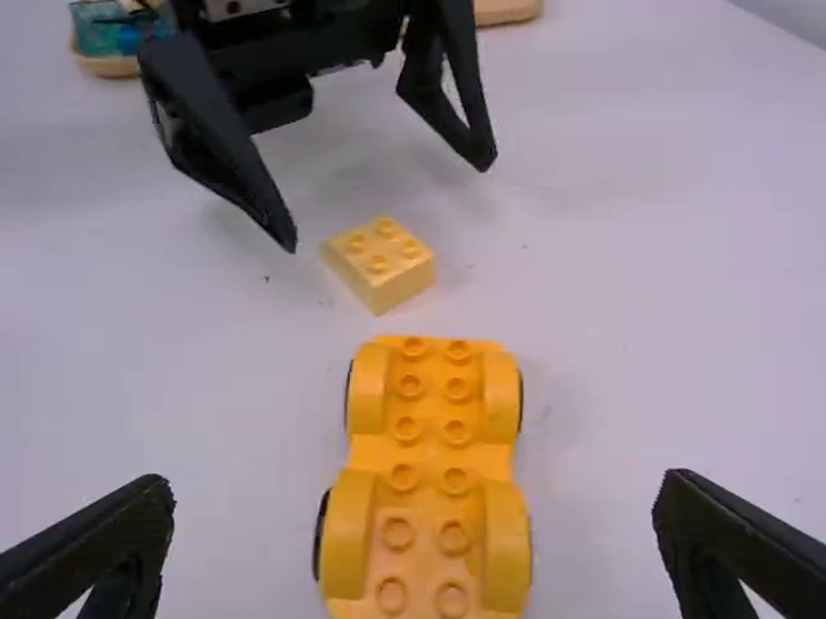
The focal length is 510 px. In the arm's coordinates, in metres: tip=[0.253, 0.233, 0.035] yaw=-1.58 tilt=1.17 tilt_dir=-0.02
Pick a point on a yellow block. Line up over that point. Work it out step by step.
Yellow block: pixel (434, 547)
Spot straight below the gripper: (415, 576)
Error right in the picture ≈ 0.005 m
Error up in the picture ≈ 0.007 m
Picture right, in the arm's axes = (cos(yaw), sin(yaw)) = (cos(-1.58), sin(-1.58)) = (-0.009, -1.000)
Picture up, in the arm's axes = (-sin(yaw), cos(yaw)) = (1.000, -0.009)
Move = error right × picture right + error up × picture up = 0.005 × (-0.009, -1.000) + 0.007 × (1.000, -0.009) = (0.007, -0.005) m
New position = tip + move = (0.253, 0.233) + (0.007, -0.005) = (0.260, 0.228) m
Distance to move = √(0.007² + (-0.005)²) = 0.009 m
Lined up before the move (within 0.02 m)? 0.009 < 0.02, so yes
